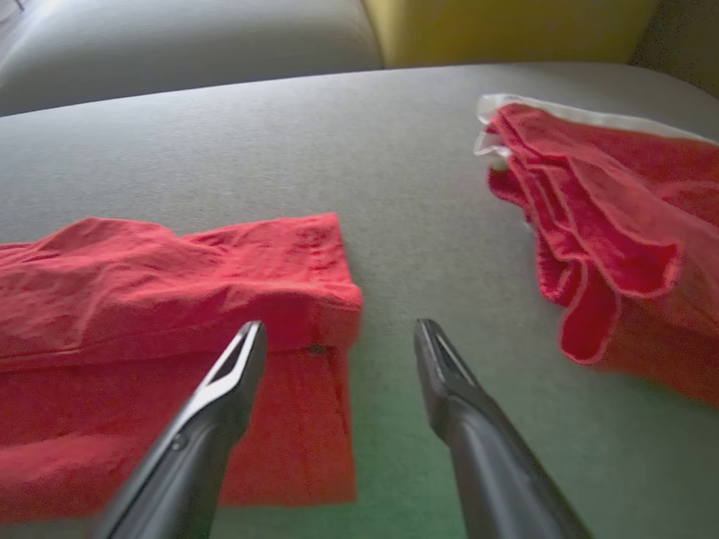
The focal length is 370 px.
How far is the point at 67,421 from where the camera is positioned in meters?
0.15

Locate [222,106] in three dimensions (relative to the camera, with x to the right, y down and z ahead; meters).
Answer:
(-0.128, -0.151, 0.338)

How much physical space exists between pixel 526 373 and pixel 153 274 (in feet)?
0.59

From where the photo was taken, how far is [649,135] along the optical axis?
0.23m

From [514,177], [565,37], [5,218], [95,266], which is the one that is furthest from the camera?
[565,37]

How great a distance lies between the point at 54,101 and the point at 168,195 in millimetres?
433

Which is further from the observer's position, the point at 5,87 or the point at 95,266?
the point at 5,87

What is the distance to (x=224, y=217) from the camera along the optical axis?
0.25 m

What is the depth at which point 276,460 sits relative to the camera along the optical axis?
0.15 meters

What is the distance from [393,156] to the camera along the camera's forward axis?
11.01 inches

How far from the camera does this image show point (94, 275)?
16.3cm

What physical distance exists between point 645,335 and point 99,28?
764 mm

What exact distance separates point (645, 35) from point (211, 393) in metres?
0.64

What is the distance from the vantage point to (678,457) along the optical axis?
6.20 inches

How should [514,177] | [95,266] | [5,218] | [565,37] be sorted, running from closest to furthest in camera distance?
[95,266], [514,177], [5,218], [565,37]

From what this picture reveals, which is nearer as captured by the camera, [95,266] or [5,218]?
[95,266]

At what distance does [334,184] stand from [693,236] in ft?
0.63

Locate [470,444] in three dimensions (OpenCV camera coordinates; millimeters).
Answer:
(21, 33, 72)

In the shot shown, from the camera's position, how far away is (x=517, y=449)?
0.07 meters

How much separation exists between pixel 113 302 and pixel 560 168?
20.5 centimetres

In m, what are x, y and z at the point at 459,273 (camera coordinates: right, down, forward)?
(0.055, 0.003, 0.212)

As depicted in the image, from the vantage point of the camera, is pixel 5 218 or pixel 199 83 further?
pixel 199 83

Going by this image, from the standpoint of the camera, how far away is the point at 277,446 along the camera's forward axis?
0.15 m
